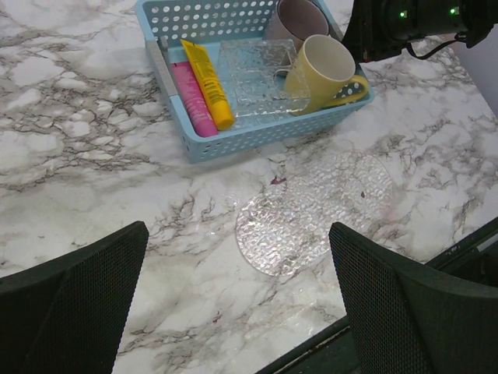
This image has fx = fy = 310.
Question: Before grasping the blue basket located at x=206, y=22, should you move the gripper right?
Answer: No.

Question: Which way should the end effector shift to line up with the yellow tube located at x=212, y=89, left or right?
Answer: left

Question: How much distance separates the camera from the blue basket located at x=206, y=22, in centimetres? Leave out the unit.
Answer: 45.1

Question: Relative to my fingertips, how far to the side is the mauve cup located at x=298, y=19, in centimetres? Leave out the unit. Positive means right.
Answer: 8.1

Question: How far in front of the tool tip does the mauve cup located at x=298, y=19 sit along the tool axis, ignoring sideways offset, in centimetres? Leave out the unit.
Answer: 43.1

Question: What is the remaining forward travel for the fingers to reach the yellow tube located at x=212, y=89, in centimetres? Leave out the unit.
Answer: 29.8

